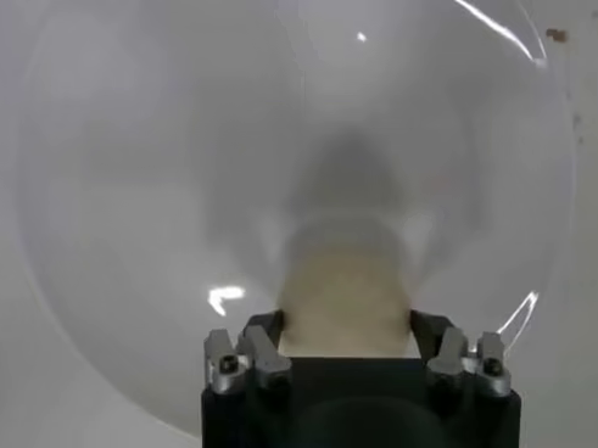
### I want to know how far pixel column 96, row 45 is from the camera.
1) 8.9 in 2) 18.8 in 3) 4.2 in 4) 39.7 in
1

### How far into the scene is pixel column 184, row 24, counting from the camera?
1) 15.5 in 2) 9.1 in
2

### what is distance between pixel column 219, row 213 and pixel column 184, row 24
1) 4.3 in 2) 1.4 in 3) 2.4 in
1

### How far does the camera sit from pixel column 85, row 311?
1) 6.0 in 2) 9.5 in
2

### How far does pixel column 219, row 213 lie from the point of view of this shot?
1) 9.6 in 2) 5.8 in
1

